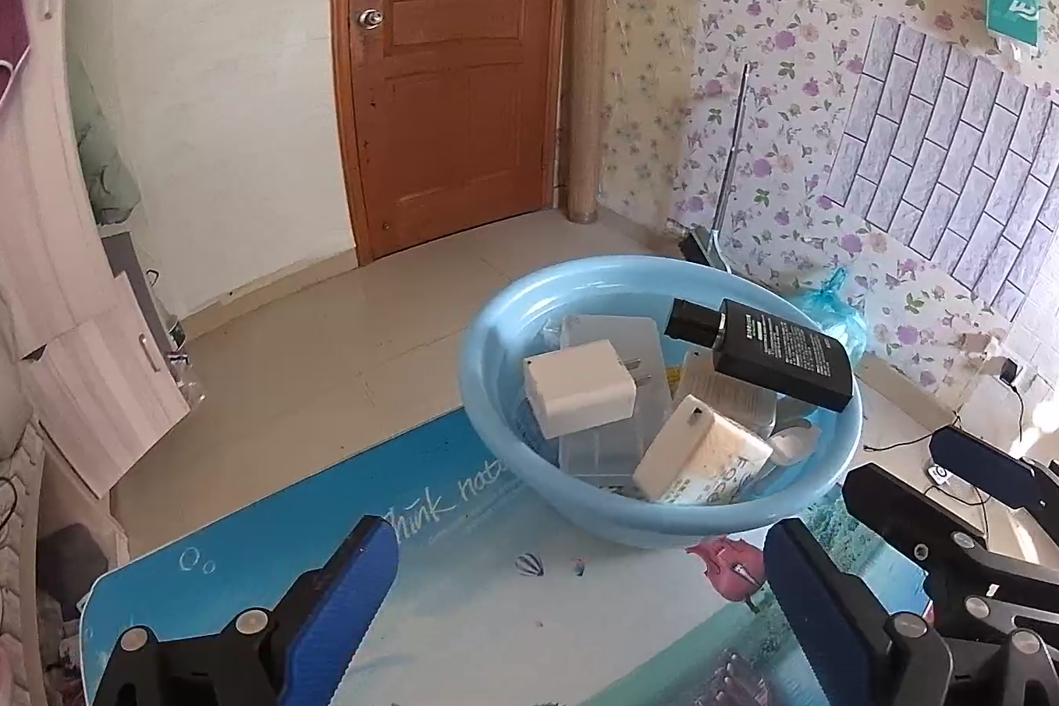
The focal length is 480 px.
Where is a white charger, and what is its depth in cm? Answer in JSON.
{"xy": [581, 390], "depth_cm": 21.9}
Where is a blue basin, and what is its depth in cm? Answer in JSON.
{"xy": [659, 513], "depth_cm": 20.0}
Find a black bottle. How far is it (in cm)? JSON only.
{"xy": [768, 353], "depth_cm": 25.7}
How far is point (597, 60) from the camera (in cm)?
150.7
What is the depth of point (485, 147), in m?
1.636
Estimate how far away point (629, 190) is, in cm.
176.2
